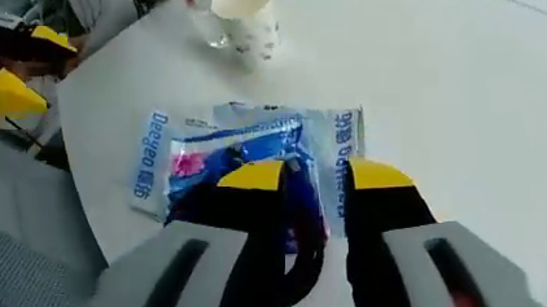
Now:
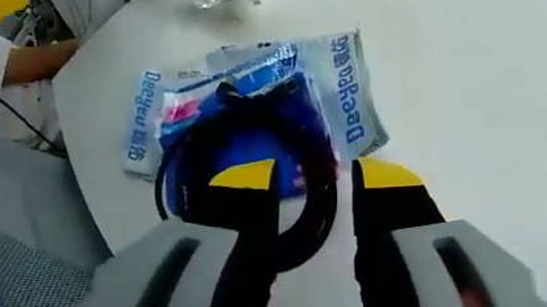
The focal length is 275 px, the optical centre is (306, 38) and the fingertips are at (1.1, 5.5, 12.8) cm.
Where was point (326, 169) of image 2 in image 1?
[316, 241]
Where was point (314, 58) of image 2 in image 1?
[318, 133]
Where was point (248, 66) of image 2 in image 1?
[255, 129]
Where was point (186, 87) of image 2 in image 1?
[192, 138]
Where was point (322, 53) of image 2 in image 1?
[326, 128]
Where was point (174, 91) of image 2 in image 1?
[181, 140]
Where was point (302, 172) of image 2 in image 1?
[294, 237]
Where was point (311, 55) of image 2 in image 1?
[316, 128]
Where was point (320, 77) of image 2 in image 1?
[321, 154]
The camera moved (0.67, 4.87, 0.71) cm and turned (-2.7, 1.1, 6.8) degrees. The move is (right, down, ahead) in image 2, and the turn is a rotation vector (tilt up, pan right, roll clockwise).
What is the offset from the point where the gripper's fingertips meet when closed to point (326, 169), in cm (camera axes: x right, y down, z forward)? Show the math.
Match in image 1: (316, 241)
Lens distortion: too large to triangulate
Depth ≈ 14.1 cm
Right of the camera ≈ 1.1 cm
Down from the camera ≈ 7.3 cm
Offset = (right, down, depth) - fingertips = (1.1, 7.3, 14.1) - (1.1, 5.5, 12.8) = (0.0, 1.8, 1.3) cm
Between the fingers? maybe
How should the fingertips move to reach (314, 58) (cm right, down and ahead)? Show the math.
Match in image 1: (318, 133)
Lens distortion: small
Corrected for the turn = (318, 133) rotated by (2.7, -1.1, -6.8) degrees = (323, 117)
Disparity in y = 117 - 58 = 59 px
Pixels from centre = 117 - 38 = 79 px
Depth = (focal length · move down - pixels from centre · move ahead) / disparity = (275 · 4.87 - 79 · 0.71) / 59 = (1339.25 - 56.09) / 59 = 1283.16 / 59 = 21.7 cm
Right of the camera = (x - centre x) · depth / focal length = (314 - 306) · 21.7 / 275 = 0.6 cm
Down from the camera = (y - centre y) · depth / focal length = (58 - 38) · 21.7 / 275 = 1.6 cm
Offset = (right, down, depth) - fingertips = (0.6, 1.6, 21.7) - (1.1, 5.5, 12.8) = (-0.5, -3.9, 8.9) cm
Between the fingers? no
